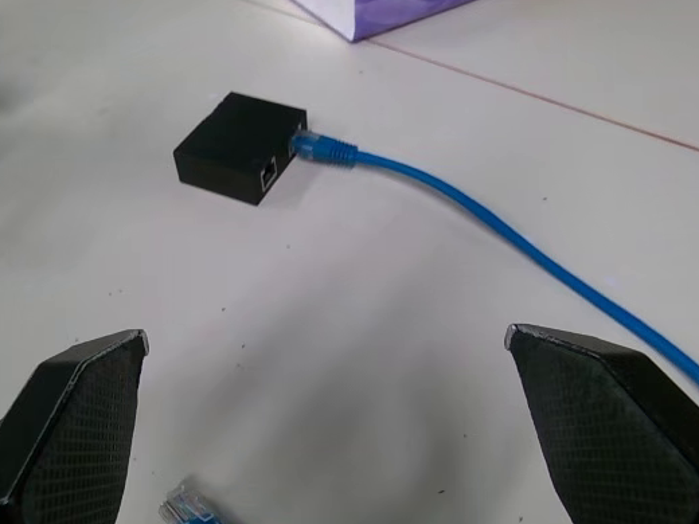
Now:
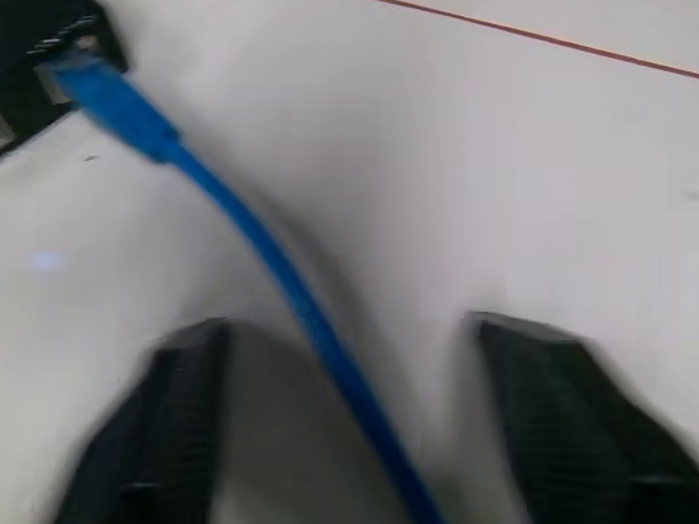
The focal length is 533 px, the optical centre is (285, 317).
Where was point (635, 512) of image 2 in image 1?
on the gripper
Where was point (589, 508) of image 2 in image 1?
on the gripper
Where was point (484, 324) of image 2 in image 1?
on the gripper
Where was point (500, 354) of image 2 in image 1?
on the gripper
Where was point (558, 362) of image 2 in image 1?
on the gripper
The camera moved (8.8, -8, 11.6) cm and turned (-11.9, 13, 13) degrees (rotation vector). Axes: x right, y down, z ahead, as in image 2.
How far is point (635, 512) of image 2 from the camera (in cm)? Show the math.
Match in image 1: it moves with the camera, so can't triangulate
Depth ~ 6.3 cm
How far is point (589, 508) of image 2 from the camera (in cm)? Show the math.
Match in image 1: it moves with the camera, so can't triangulate
Depth ~ 6.7 cm
